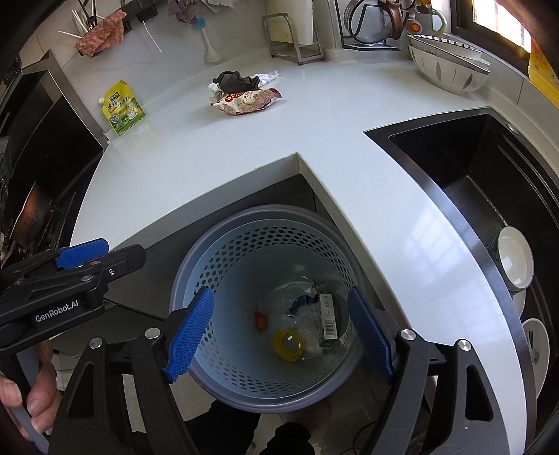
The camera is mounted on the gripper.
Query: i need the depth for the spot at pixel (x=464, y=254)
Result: 0.143 m
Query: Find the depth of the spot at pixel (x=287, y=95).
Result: 0.338 m
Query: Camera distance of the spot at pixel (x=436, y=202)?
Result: 0.174 m
